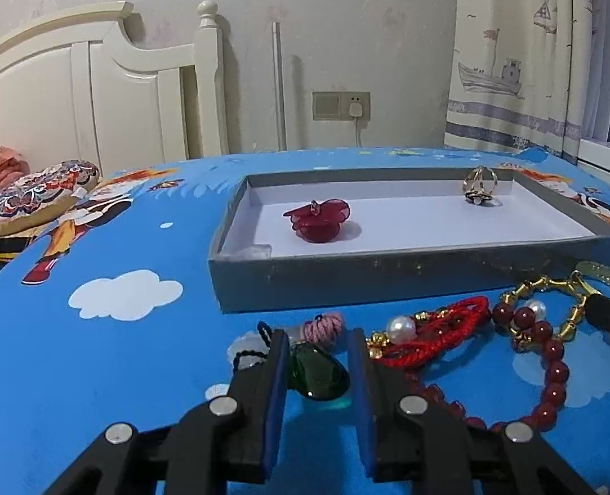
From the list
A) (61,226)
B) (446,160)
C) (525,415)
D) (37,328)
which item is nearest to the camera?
(525,415)

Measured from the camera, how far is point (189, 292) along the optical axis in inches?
8.20

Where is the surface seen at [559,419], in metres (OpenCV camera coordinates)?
(0.104, 0.071, 0.101)

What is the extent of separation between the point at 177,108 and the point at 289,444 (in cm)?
101.7

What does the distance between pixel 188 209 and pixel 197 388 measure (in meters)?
0.246

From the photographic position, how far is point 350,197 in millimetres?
331

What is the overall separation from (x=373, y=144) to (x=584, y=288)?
0.942 meters

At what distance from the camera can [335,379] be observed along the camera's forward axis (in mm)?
116

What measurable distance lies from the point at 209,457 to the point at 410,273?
0.146 metres

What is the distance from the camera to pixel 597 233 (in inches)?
8.20

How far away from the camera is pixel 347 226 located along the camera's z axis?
10.87 inches

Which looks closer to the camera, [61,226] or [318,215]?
[318,215]

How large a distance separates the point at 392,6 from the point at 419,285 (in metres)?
1.029

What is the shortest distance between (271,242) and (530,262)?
180mm

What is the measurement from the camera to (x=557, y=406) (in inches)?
3.97

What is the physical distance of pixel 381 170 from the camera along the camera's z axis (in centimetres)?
32.6

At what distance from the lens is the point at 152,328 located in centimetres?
17.5

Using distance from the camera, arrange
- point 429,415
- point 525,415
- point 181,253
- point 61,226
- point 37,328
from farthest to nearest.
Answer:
point 61,226 → point 181,253 → point 37,328 → point 525,415 → point 429,415

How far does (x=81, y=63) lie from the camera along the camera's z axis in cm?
83.4

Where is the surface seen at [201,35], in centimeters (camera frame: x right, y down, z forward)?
(-29.6, -59.8, 82.0)

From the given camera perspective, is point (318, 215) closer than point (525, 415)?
No

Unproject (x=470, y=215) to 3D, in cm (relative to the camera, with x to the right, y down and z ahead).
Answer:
(14.9, -3.0, 28.9)
